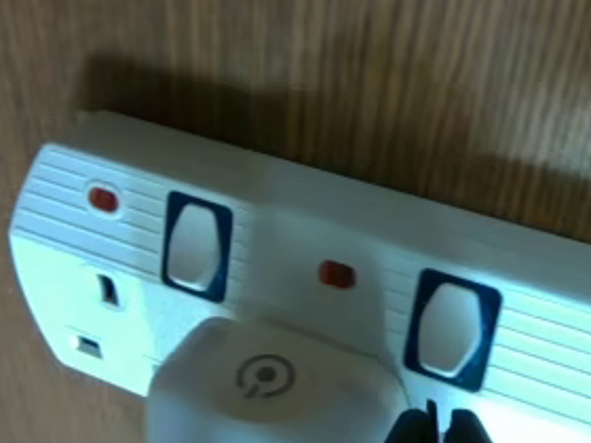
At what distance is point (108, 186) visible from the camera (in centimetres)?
15.1

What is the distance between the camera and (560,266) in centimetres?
11.6

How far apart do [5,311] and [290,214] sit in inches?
6.07

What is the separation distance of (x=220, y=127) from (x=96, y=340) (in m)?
0.062

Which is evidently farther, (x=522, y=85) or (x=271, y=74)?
(x=271, y=74)

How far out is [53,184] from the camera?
159 mm

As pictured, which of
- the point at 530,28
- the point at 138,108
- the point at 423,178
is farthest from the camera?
the point at 138,108

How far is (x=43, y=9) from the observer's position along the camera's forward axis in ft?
0.529

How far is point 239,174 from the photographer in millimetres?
142

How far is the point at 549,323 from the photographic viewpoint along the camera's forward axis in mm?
114

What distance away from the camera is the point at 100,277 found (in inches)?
6.37

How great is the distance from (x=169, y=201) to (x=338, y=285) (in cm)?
3.8

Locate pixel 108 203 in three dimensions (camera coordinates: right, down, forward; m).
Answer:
(-0.037, -0.004, 0.152)

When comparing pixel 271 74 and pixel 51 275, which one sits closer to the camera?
pixel 271 74

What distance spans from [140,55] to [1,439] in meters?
0.227

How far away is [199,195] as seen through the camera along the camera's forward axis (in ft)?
0.460

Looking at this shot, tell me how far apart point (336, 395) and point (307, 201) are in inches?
1.50

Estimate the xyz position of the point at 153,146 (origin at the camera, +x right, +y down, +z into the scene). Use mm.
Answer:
(-29, -16, 151)

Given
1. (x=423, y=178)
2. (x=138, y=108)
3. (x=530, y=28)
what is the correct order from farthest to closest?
1. (x=138, y=108)
2. (x=423, y=178)
3. (x=530, y=28)

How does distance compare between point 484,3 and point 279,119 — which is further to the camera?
point 279,119

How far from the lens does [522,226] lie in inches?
5.00

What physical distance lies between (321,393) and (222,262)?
39 millimetres

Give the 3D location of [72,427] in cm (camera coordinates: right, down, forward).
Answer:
(-8.0, 7.6, 27.9)
